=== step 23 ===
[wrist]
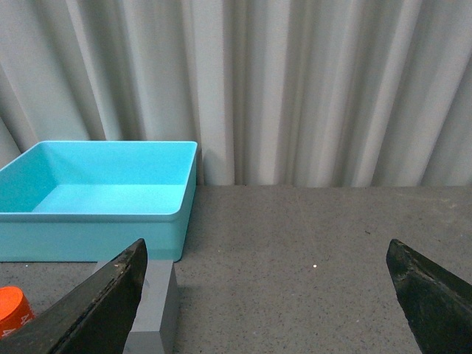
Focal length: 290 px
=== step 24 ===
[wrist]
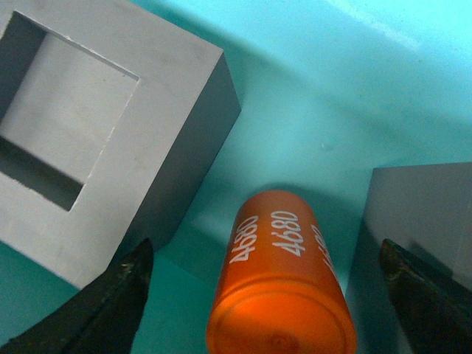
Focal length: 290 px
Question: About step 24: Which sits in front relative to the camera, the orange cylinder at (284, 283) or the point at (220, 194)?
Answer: orange cylinder at (284, 283)

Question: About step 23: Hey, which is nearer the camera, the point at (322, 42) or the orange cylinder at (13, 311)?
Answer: orange cylinder at (13, 311)

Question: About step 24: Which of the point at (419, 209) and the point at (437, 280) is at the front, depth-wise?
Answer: point at (437, 280)

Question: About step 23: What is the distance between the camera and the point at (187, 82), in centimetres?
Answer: 56.9

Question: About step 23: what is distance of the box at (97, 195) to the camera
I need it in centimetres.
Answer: 59.6

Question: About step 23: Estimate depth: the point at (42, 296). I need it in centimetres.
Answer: 39.4

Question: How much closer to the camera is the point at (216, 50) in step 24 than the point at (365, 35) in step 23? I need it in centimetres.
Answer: 42.3

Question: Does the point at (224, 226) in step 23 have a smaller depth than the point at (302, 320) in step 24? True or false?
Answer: False

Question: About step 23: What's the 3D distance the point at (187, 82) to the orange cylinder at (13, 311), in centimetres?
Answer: 44.4

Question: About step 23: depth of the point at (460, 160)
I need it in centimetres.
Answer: 63.5

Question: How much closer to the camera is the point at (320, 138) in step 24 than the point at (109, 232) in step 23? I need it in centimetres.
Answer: 23.9

